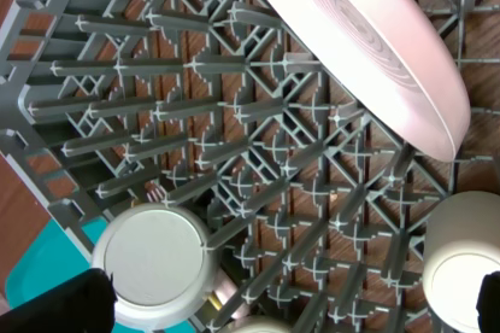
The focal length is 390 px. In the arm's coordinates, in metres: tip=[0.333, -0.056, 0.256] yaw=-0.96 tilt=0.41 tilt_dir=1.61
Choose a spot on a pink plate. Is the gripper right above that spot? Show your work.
Pink plate: at (327, 11)
Going straight down, the gripper lands at: (401, 129)
Offset right in the image: about -0.056 m
Offset up in the image: about 0.093 m
Image right, in the arm's axes = (cos(yaw), sin(yaw)) = (cos(-0.96), sin(-0.96)) = (0.574, -0.819)
Image up, in the arm's axes = (-sin(yaw), cos(yaw)) = (0.819, 0.574)
Move = offset right * image right + offset up * image up = -0.056 * (0.574, -0.819) + 0.093 * (0.819, 0.574) = (0.044, 0.099) m
Goal = tip + move = (0.333, -0.056) + (0.044, 0.099) = (0.377, 0.043) m
Length of the move = sqrt(0.044^2 + 0.099^2) = 0.108 m
Lined up (within 0.02 m)? 0.108 >= 0.02, so no
